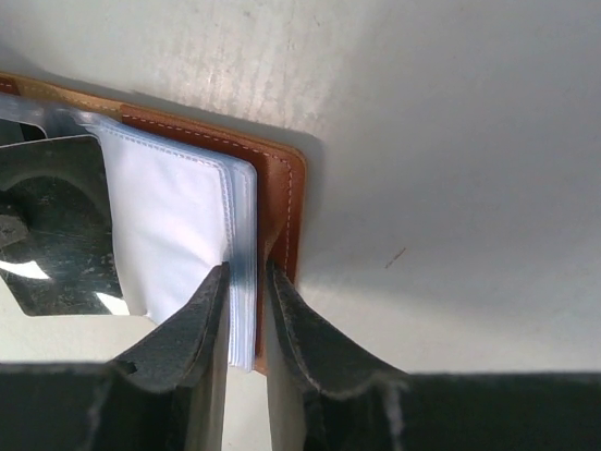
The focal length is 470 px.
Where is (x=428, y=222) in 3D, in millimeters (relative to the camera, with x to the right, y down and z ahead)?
(31, -1, 120)

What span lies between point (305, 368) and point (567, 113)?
0.07 meters

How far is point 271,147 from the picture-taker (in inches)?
4.79

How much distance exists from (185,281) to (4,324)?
20.1 cm

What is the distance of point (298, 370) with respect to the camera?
0.07 meters

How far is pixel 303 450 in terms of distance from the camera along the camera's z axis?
0.179 ft

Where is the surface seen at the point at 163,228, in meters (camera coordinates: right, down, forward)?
(-0.045, 0.001, 0.149)

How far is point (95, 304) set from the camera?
0.607ft

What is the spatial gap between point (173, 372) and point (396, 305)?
0.09 meters

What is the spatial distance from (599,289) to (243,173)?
0.291 ft

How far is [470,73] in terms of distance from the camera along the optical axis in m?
0.10

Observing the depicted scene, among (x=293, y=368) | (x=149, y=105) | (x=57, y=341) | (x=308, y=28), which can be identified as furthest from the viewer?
(x=57, y=341)

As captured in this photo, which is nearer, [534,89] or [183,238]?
[534,89]

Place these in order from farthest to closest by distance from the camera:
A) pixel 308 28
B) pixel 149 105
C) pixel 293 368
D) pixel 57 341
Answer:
pixel 57 341 → pixel 149 105 → pixel 308 28 → pixel 293 368

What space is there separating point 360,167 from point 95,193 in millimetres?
90

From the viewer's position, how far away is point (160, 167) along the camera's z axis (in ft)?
0.44

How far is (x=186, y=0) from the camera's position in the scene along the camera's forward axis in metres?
0.11

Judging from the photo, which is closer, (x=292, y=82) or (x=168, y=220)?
(x=292, y=82)

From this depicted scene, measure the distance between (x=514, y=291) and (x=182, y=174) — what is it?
93 mm

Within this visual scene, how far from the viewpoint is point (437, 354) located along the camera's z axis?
0.15 metres

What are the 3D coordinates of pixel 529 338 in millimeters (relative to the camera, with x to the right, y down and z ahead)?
(60, 30, 130)

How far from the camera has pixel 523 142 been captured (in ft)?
0.33

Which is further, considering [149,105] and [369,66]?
[149,105]
